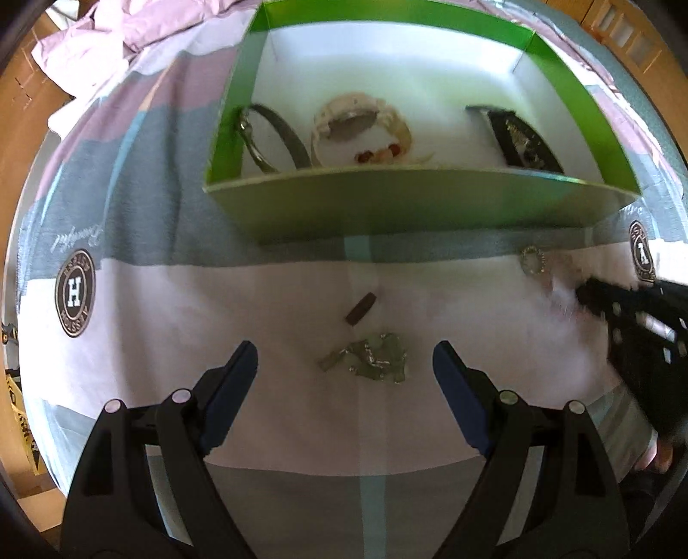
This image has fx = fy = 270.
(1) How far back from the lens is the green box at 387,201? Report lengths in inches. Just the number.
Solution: 4.6
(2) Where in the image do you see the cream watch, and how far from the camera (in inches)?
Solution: 356,120, 5.8 in
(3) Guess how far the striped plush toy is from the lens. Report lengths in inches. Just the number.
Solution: Not in the image
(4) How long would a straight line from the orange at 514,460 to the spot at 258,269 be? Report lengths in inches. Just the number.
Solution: Not visible
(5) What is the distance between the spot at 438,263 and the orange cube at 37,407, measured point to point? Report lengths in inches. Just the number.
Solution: No orange cube in this image
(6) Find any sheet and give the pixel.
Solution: 171,301
